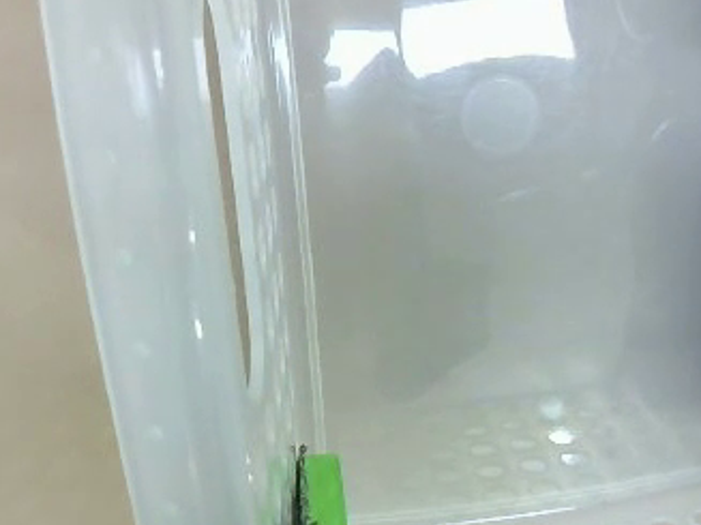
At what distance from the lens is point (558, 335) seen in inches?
8.34

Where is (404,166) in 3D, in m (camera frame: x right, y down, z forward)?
(0.013, -0.024, 0.191)

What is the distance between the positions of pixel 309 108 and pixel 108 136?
121 mm

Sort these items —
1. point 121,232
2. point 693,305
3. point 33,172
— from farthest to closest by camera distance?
point 693,305
point 33,172
point 121,232

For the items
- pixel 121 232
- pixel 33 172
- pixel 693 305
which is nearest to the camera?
pixel 121 232

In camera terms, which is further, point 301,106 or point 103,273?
point 301,106

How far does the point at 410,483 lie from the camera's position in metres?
0.22

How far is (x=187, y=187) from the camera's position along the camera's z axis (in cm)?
7.4

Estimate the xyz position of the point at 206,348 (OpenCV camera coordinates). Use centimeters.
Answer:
(-1.5, 0.9, 7.9)

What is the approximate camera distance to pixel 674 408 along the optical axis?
22.3cm

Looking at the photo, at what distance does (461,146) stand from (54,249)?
103 mm

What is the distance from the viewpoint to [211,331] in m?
0.08

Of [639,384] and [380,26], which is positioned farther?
[639,384]

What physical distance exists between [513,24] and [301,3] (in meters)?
0.05

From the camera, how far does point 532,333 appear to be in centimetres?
21.1

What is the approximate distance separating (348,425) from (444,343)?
3.6cm

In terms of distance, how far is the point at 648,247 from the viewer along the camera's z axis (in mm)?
205

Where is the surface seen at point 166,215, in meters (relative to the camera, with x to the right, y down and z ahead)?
(-0.017, -0.004, 0.072)

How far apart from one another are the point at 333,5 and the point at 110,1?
4.68 inches

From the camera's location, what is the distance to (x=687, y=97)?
19.1 centimetres

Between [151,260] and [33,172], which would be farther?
[33,172]

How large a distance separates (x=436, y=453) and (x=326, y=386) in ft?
0.13

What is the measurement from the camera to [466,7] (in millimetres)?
178
